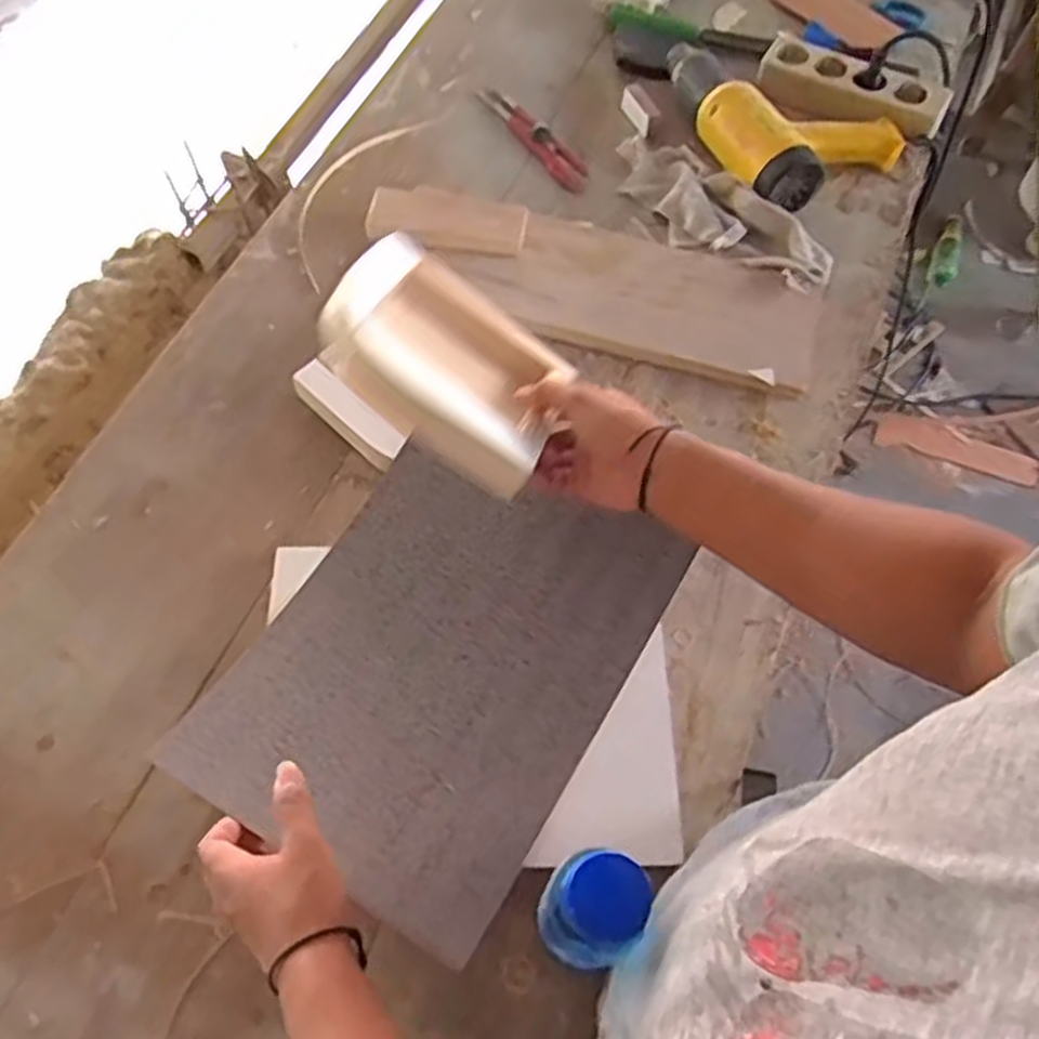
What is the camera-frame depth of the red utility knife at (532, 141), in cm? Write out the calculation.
Edges: (483, 89), (584, 186)
Real size across the view ≈ 14.9 cm
Size in pixels = √((584 - 483)² + (186 - 89)²) = 140 px
Focal length ≈ 870 px
Depth = focal length × real size / size in pixels = 870 × 14.9 / 140 = 92.6 cm
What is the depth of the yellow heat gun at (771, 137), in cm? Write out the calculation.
Edges: (667, 58), (904, 150)
Real size across the view ≈ 26.1 cm
Size in pixels = √((904 - 667)² + (150 - 58)²) = 254 px
Depth = focal length × real size / size in pixels = 870 × 26.1 / 254 = 89.4 cm
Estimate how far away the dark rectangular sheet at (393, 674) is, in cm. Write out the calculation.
Edges: (637, 516), (371, 914)
Real size across the view ≈ 35.5 cm
Size in pixels = √((637 - 371)² + (914 - 516)²) = 479 px
Depth = focal length × real size / size in pixels = 870 × 35.5 / 479 = 64.5 cm
